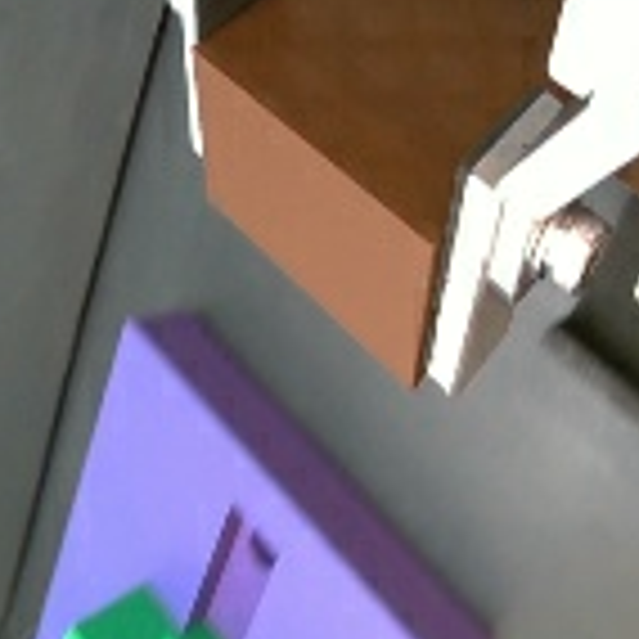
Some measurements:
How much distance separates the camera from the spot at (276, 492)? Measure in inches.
13.9 inches
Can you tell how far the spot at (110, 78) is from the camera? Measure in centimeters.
43.5 centimeters
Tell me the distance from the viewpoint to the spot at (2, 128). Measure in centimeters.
42.9 centimeters
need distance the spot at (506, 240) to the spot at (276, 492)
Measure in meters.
0.256 meters
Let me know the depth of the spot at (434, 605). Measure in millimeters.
348 millimeters
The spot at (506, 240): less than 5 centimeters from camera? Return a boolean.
False
